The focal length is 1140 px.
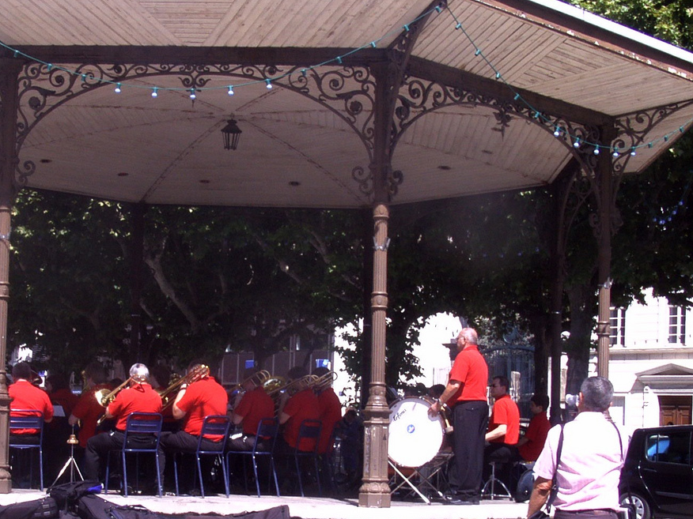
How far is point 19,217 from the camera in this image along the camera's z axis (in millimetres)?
28124

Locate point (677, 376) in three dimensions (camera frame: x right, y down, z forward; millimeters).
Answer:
(13750, 4904, 49485)

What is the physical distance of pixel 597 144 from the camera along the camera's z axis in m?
12.8

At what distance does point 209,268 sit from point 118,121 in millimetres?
15129

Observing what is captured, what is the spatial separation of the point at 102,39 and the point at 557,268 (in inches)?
271

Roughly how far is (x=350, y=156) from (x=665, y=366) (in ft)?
123

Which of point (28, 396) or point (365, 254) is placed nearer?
point (28, 396)

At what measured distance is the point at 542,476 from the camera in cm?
632

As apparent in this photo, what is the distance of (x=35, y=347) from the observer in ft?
106

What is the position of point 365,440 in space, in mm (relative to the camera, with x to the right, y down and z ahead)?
(166, 1655, 10499)

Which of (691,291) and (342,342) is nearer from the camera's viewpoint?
(691,291)

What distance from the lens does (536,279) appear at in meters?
21.4

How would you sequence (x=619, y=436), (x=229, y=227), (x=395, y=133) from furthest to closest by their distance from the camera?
(x=229, y=227) → (x=395, y=133) → (x=619, y=436)

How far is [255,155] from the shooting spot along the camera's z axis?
14.8m

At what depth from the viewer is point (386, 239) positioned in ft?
35.2

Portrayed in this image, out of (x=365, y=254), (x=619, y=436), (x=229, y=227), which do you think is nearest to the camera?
(x=619, y=436)

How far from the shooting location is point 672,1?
69.4 ft

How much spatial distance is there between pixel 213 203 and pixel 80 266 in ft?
37.1

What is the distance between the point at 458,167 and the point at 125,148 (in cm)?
433

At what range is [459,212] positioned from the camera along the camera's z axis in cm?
2165

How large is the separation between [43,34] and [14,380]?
3.85 meters

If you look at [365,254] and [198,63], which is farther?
[365,254]

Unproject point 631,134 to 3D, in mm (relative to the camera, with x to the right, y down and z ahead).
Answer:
(3069, -1353, 12806)
